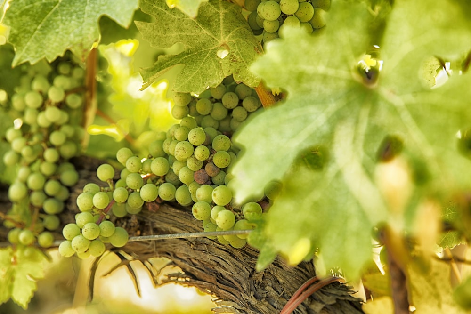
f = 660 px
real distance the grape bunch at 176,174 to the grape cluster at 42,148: 5.4 inches
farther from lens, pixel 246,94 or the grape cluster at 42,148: The grape cluster at 42,148
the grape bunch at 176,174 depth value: 17.3 inches
